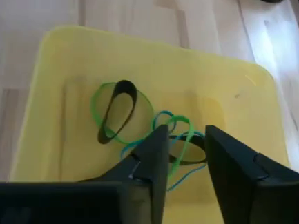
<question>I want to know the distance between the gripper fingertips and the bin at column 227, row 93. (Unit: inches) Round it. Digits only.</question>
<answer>5</answer>
